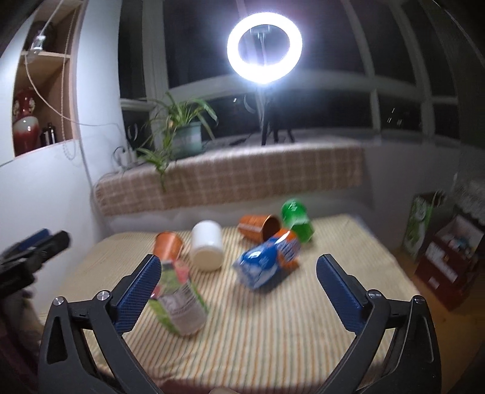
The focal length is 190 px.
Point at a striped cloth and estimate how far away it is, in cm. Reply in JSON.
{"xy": [280, 338], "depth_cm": 20.6}
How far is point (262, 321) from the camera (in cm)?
23.9
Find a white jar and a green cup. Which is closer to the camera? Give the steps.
White jar: pixel (206, 248), depth ≈ 34.1 cm
Green cup: pixel (293, 211), depth ≈ 43.4 cm
Compare the depths: 34.1 < 43.4
Answer: white jar
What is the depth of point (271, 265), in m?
0.297
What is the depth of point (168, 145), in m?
0.470
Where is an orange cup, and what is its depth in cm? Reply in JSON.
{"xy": [169, 245], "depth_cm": 37.4}
